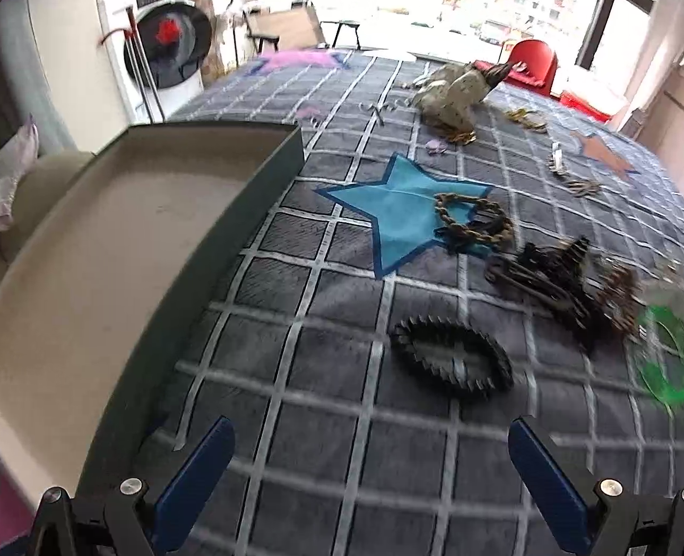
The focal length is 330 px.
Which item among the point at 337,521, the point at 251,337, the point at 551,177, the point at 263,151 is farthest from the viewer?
the point at 551,177

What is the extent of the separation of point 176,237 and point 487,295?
0.206 metres

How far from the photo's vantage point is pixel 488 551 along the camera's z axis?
9.8cm

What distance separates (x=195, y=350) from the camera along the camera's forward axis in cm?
16.1

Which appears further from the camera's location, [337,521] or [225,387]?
[225,387]

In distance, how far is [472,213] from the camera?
0.224 metres

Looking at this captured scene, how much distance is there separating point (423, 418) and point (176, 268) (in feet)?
0.554

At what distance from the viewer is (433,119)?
30.6 cm

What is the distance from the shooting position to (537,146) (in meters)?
0.302

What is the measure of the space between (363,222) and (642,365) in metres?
0.223

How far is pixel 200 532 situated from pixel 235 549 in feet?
0.060

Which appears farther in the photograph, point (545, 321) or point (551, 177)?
point (551, 177)

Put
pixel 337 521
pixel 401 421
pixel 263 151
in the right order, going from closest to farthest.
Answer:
pixel 337 521, pixel 401 421, pixel 263 151

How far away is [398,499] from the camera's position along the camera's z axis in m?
0.118

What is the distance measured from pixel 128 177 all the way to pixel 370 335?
0.894ft

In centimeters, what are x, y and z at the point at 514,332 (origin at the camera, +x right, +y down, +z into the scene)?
(9.8, 2.9, 16.6)

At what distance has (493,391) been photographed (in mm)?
144

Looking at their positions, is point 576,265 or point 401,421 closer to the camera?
point 401,421

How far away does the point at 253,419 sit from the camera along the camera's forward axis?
14.0 cm

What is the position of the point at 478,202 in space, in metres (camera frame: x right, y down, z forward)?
(0.100, -0.059, 0.227)

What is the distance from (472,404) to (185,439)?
0.470 feet

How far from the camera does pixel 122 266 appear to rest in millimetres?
194

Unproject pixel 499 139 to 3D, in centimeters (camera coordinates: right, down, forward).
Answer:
(16.1, -15.3, 29.8)
